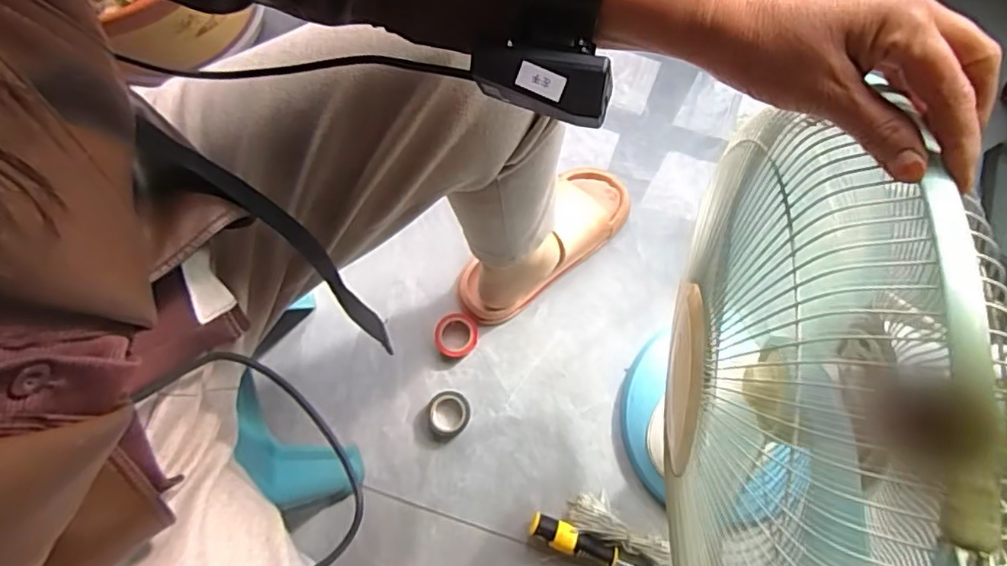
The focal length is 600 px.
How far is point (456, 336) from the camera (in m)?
0.775
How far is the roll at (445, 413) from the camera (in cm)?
76.3
